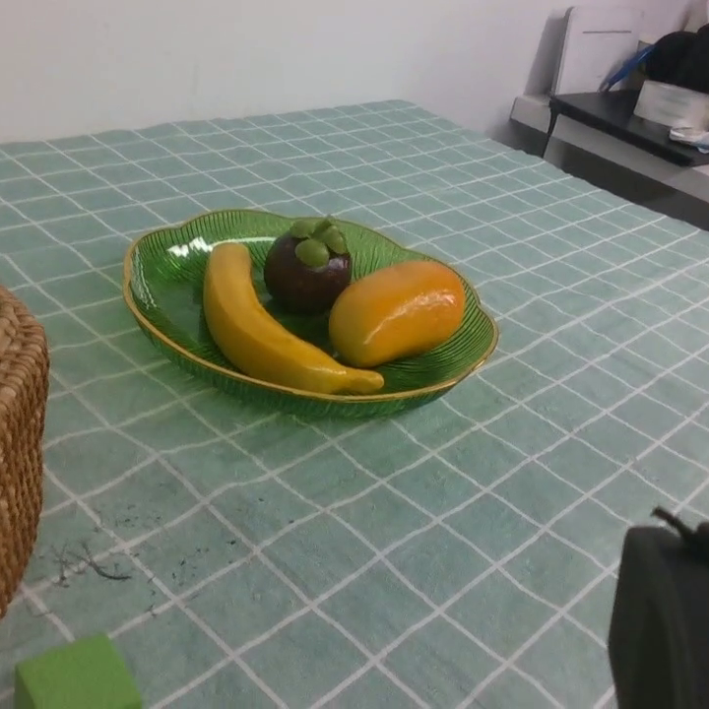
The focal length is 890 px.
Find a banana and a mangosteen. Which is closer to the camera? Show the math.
Banana: at (283, 360), depth ~ 54.3 cm
Mangosteen: at (309, 257), depth ~ 61.9 cm
Depths: 54.3 < 61.9
Closer to the camera: banana
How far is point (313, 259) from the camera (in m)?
0.621
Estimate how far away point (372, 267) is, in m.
0.709
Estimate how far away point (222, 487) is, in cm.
49.0
